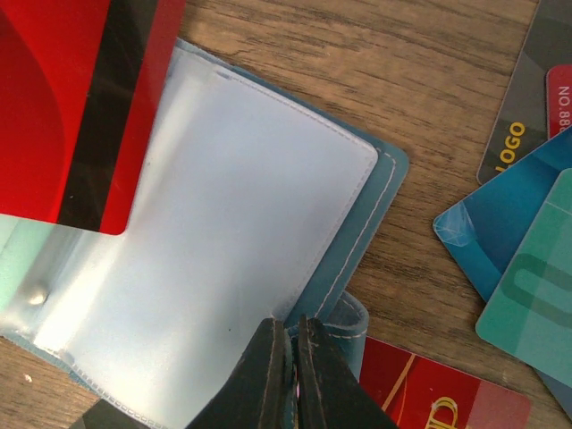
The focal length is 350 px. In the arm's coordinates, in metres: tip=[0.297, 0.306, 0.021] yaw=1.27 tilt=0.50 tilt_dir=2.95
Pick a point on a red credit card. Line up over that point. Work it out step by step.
Red credit card: at (86, 62)
Going straight down, the gripper lands at: (290, 340)
Offset right in the image ≈ -0.050 m
Offset up in the image ≈ 0.071 m
Image right, in the arm's axes = (cos(yaw), sin(yaw)) = (cos(1.27), sin(1.27)) = (0.296, 0.955)
Image up, in the arm's axes = (-sin(yaw), cos(yaw)) = (-0.955, 0.296)
Move = offset right · image right + offset up · image up = -0.050 · (0.296, 0.955) + 0.071 · (-0.955, 0.296) = (-0.083, -0.027) m
Target = tip + move = (0.297, 0.306) + (-0.083, -0.027) = (0.214, 0.279) m
Length of the move = √((-0.083)² + (-0.027)²) = 0.087 m
Already lined up (within 0.02 m)? 0.087 ≥ 0.02, so no
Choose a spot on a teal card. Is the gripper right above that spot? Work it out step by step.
Teal card: at (525, 319)
Going straight down, the gripper lands at: (290, 340)
Offset right in the image ≈ 0.066 m
Offset up in the image ≈ 0.005 m
Image right, in the arm's axes = (cos(yaw), sin(yaw)) = (cos(1.27), sin(1.27)) = (0.296, 0.955)
Image up, in the arm's axes = (-sin(yaw), cos(yaw)) = (-0.955, 0.296)
Move = offset right · image right + offset up · image up = 0.066 · (0.296, 0.955) + 0.005 · (-0.955, 0.296) = (0.015, 0.065) m
Target = tip + move = (0.297, 0.306) + (0.015, 0.065) = (0.312, 0.371) m
Length of the move = √(0.015² + 0.065²) = 0.067 m
Lined up (within 0.02 m)? 0.067 ≥ 0.02, so no
